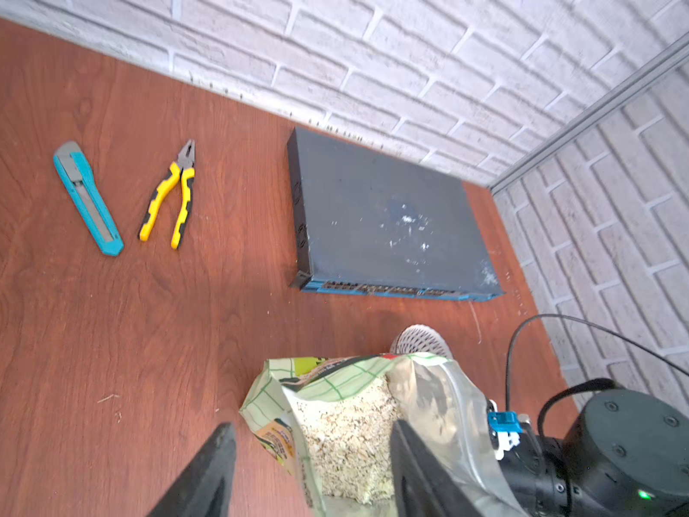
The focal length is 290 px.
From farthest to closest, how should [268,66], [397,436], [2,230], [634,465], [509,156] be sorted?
[509,156]
[268,66]
[2,230]
[634,465]
[397,436]

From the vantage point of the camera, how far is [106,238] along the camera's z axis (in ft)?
1.066

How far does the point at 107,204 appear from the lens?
34.5 cm

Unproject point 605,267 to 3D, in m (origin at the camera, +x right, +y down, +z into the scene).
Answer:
(0.576, 0.020, 0.709)

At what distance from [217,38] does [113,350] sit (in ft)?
1.632

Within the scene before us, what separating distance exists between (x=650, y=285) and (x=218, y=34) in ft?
3.081

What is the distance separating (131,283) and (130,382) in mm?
107

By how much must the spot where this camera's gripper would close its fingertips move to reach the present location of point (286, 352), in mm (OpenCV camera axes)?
(-71, 68, 295)

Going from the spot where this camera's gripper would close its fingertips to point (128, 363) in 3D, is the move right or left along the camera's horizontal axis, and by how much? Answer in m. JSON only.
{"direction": "left", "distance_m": 0.227}

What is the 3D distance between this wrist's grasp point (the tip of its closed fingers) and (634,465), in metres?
0.221

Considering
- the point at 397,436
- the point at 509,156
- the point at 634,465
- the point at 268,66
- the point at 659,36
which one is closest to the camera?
the point at 397,436

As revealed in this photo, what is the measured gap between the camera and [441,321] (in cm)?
56.1

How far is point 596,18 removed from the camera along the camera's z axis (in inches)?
23.05

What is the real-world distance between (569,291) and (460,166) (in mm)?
394

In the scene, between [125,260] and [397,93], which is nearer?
[125,260]

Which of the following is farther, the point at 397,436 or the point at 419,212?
the point at 419,212

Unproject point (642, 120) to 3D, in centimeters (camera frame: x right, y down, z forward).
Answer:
(62.2, -27.2, 68.8)

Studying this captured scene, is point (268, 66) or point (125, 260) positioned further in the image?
point (268, 66)

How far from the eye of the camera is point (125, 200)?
0.359 m

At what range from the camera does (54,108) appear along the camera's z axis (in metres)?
0.361

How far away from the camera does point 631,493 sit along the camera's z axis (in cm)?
19.3

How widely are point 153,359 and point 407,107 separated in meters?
0.658

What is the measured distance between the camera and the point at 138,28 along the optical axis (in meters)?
0.462

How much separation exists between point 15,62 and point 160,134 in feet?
0.634

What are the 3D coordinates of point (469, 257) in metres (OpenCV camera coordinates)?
(0.246, 0.000, 0.612)

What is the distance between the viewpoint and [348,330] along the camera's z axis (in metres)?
0.451

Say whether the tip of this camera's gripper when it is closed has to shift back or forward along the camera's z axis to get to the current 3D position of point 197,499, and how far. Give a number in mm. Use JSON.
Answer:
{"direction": "back", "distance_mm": 35}
